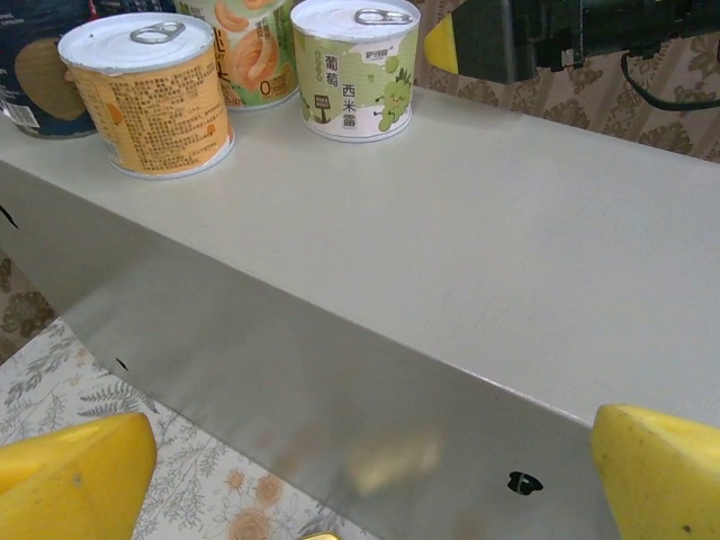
Is a rightward move in the image the correct choice for getting from the silvery pull-tab lid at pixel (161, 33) to the blue-labelled can at pixel (41, 100)? Answer: No
Moving the silvery pull-tab lid only sideways to close the gap with the blue-labelled can at pixel (41, 100), does it go right or left? Answer: Left
